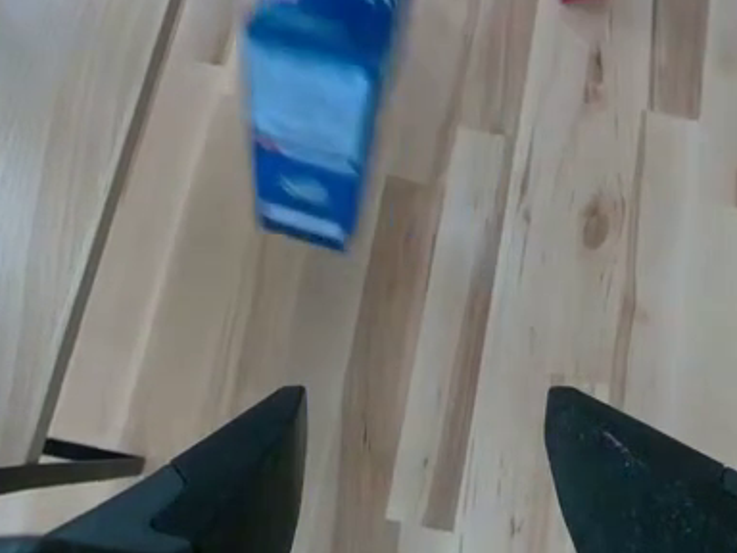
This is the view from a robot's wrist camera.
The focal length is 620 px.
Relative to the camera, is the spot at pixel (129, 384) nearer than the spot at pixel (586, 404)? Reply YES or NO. NO.
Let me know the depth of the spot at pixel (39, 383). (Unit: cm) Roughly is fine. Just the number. 27
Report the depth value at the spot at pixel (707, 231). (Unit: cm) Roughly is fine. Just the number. 44
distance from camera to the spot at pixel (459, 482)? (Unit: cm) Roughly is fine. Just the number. 40
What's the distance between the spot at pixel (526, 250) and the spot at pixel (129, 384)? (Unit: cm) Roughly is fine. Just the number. 29
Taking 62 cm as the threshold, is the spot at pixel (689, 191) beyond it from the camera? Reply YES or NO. NO.
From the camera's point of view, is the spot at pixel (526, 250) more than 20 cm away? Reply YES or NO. YES.
